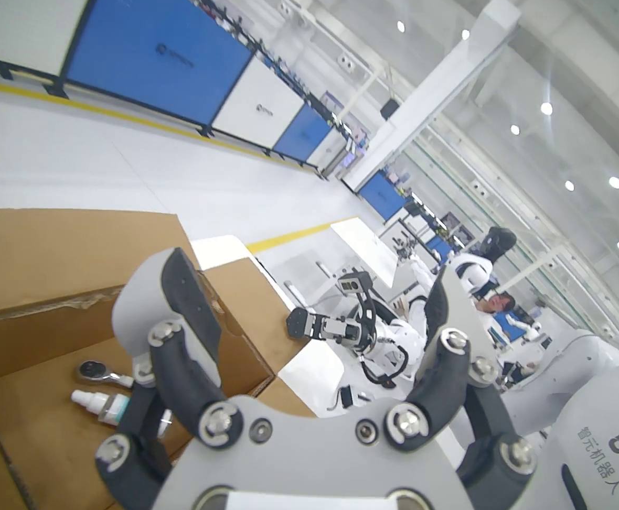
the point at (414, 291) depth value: 206 centimetres.
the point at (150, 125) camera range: 236 centimetres.
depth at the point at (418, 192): 623 centimetres.
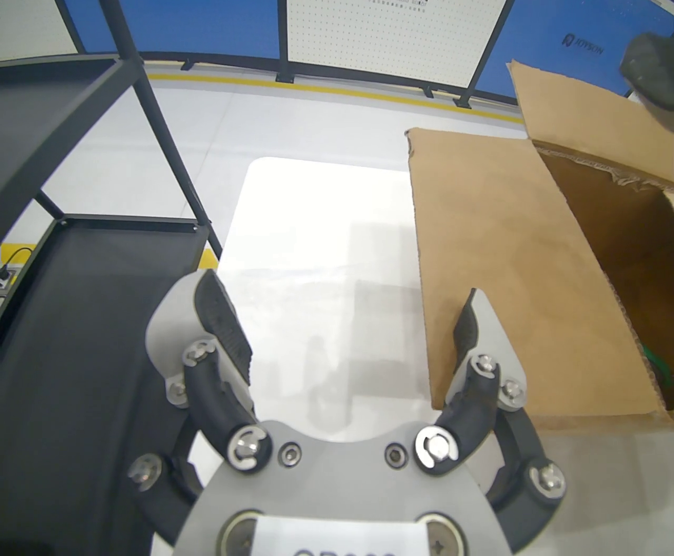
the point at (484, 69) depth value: 188 centimetres.
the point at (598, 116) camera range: 24 centimetres.
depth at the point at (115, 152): 127 centimetres.
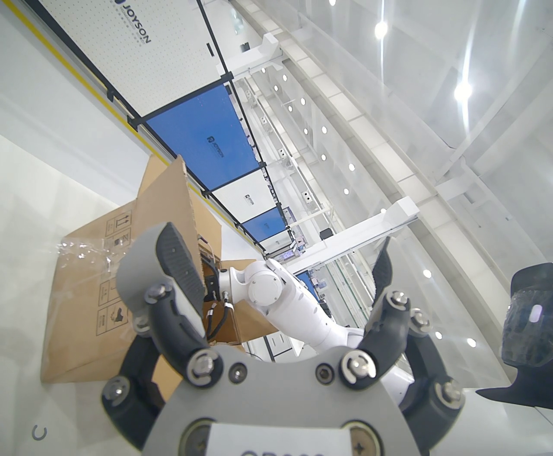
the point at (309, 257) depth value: 533 centimetres.
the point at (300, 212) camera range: 675 centimetres.
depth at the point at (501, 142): 266 centimetres.
